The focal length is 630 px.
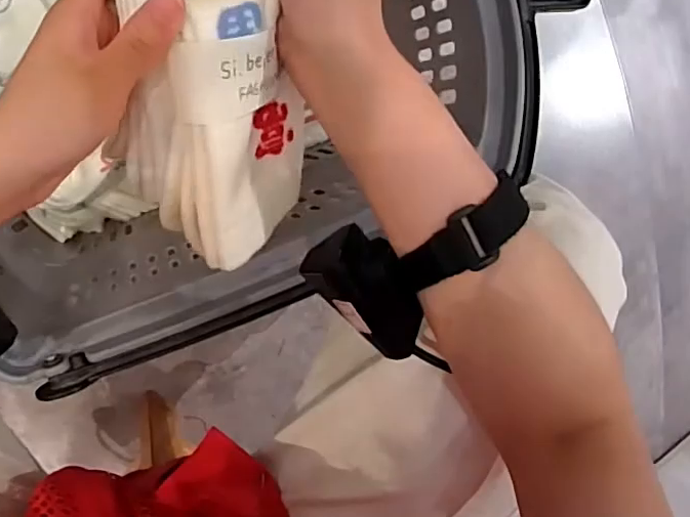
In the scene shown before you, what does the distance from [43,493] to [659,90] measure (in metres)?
1.070

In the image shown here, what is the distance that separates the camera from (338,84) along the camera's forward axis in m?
0.251

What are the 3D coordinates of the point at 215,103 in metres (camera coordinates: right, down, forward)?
(-0.052, -0.063, 0.245)

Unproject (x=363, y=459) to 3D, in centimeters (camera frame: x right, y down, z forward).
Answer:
(1.8, 13.0, 39.6)

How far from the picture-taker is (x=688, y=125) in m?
1.031

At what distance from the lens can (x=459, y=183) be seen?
10.66 inches

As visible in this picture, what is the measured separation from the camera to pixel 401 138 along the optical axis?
26.0cm

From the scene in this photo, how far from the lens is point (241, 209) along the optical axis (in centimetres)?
28.1

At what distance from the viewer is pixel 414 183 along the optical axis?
269mm

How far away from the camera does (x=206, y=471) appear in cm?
40.9

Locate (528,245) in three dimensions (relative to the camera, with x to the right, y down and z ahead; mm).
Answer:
(85, -3, 283)

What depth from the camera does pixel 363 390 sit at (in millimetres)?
405

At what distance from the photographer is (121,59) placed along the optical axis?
22.2 centimetres
